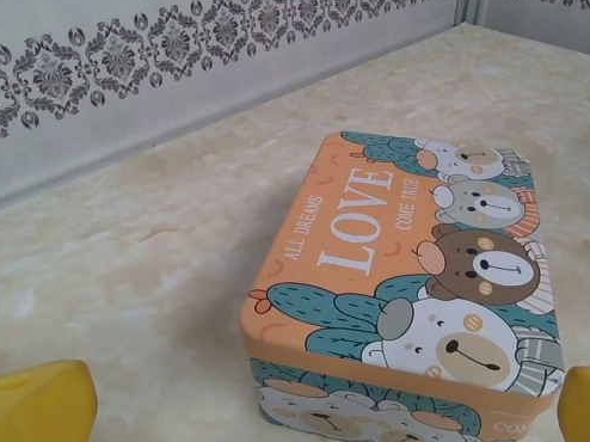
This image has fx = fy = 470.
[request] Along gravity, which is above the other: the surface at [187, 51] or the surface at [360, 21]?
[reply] The surface at [187, 51].
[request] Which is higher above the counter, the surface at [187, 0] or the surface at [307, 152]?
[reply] The surface at [187, 0].
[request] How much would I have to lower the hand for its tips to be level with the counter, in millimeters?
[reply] 141 millimeters.
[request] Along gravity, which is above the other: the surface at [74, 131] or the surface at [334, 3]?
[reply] The surface at [334, 3].
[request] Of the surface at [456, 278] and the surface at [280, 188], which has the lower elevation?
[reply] The surface at [280, 188].
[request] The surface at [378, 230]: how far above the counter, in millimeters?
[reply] 72 millimeters.
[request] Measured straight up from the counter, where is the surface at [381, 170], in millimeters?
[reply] 73 millimeters.
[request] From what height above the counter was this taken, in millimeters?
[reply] 227 millimeters.
